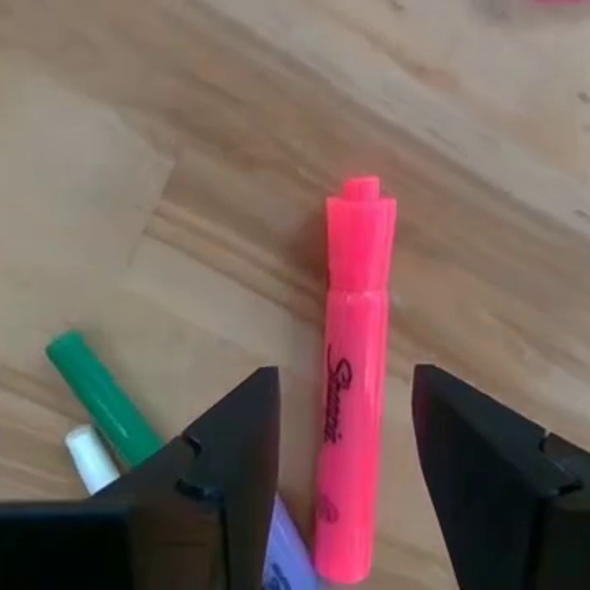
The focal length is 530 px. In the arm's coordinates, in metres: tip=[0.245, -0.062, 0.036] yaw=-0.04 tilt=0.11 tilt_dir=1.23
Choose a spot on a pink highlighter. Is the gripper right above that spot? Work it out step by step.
Pink highlighter: pixel (351, 408)
Going straight down, the gripper lands at: (333, 332)
Error right in the picture ≈ 0.005 m
Error up in the picture ≈ -0.023 m
Picture right, in the arm's axes = (cos(yaw), sin(yaw)) = (cos(-0.04), sin(-0.04)) = (0.999, -0.040)
Picture up, in the arm's axes = (-sin(yaw), cos(yaw)) = (0.040, 0.999)
Move = error right × picture right + error up × picture up = 0.005 × (0.999, -0.040) + (-0.023) × (0.040, 0.999) = (0.004, -0.023) m
Target = tip + move = (0.245, -0.062) + (0.004, -0.023) = (0.249, -0.085) m
Distance to move = √(0.004² + (-0.023)²) = 0.023 m
Lined up (within 0.02 m)? 0.023 ≥ 0.02, so no
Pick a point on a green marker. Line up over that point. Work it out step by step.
Green marker: pixel (102, 402)
Going straight down, the gripper lands at: (333, 332)
Error right in the picture ≈ -0.065 m
Error up in the picture ≈ -0.022 m
Picture right, in the arm's axes = (cos(yaw), sin(yaw)) = (cos(-0.04), sin(-0.04)) = (0.999, -0.040)
Picture up, in the arm's axes = (-sin(yaw), cos(yaw)) = (0.040, 0.999)
Move = error right × picture right + error up × picture up = -0.065 × (0.999, -0.040) + (-0.022) × (0.040, 0.999) = (-0.066, -0.019) m
Target = tip + move = (0.245, -0.062) + (-0.066, -0.019) = (0.179, -0.081) m
Distance to move = √((-0.066)² + (-0.019)²) = 0.069 m
Lined up before the move (within 0.02 m)? 0.069 ≥ 0.02, so no
